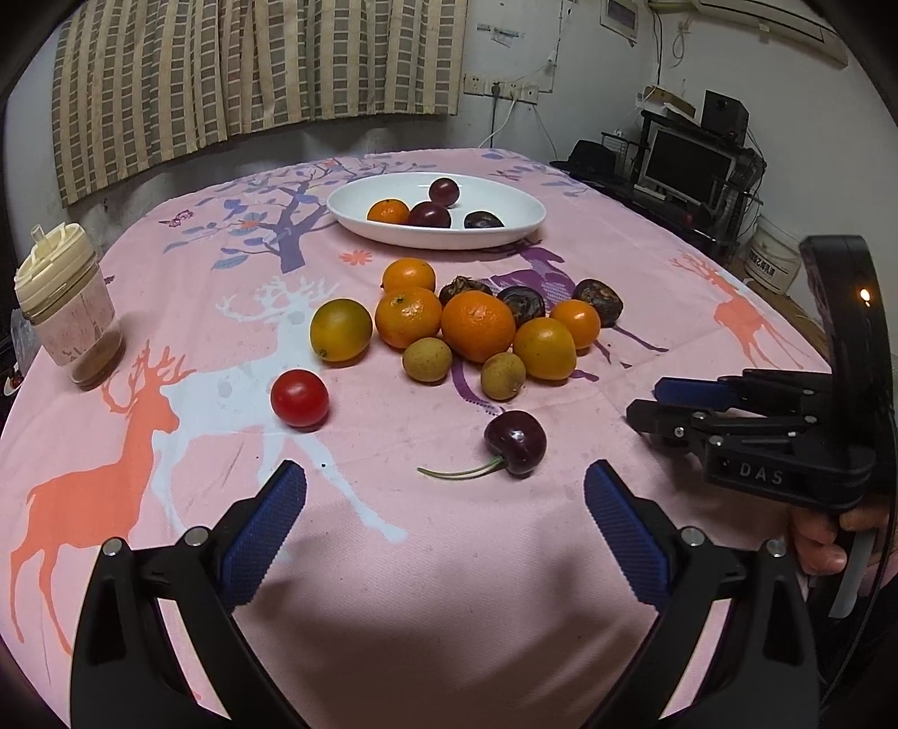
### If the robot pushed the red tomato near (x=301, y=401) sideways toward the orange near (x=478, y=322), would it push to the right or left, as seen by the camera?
right

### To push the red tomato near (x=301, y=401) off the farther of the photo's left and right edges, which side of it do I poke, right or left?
left

